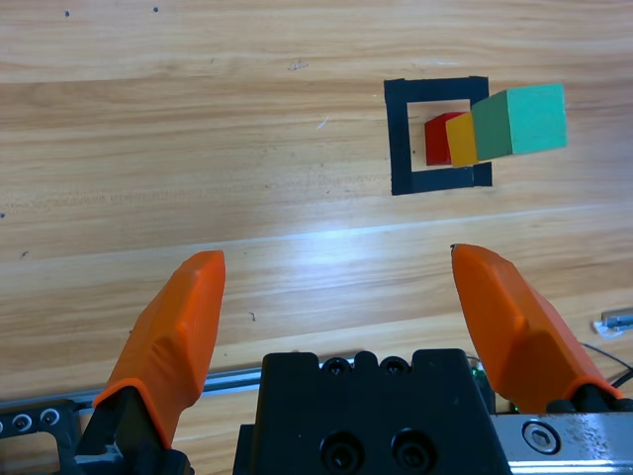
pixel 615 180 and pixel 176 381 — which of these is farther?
pixel 615 180

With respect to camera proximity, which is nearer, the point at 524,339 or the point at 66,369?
the point at 524,339

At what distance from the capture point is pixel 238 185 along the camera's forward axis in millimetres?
335

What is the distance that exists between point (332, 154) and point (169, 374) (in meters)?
0.281

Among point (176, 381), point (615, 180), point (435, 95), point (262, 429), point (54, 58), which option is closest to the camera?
point (262, 429)

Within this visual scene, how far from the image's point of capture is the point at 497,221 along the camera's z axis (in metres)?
0.377

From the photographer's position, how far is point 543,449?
0.068 meters

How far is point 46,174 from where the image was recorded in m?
0.310

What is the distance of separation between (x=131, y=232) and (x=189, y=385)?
0.853 ft

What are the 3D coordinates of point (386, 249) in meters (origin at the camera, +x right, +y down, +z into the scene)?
(0.065, 0.009, 0.361)

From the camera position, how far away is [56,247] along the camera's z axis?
316 mm

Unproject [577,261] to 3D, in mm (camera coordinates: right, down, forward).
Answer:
(268, 22, 395)

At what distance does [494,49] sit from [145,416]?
408 millimetres

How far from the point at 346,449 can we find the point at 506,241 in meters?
0.366

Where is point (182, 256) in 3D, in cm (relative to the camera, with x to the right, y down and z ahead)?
(-11.4, 1.4, 33.2)

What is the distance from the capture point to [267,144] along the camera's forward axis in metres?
0.336

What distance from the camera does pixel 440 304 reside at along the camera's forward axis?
1.227ft

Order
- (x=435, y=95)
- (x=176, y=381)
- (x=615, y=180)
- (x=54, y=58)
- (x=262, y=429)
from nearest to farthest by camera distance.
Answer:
(x=262, y=429), (x=176, y=381), (x=54, y=58), (x=435, y=95), (x=615, y=180)

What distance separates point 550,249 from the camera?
388 millimetres

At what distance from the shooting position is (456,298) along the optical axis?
37.6cm

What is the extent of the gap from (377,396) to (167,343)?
0.051 meters

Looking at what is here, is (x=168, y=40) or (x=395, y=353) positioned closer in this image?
(x=168, y=40)

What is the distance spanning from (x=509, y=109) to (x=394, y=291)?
185 millimetres
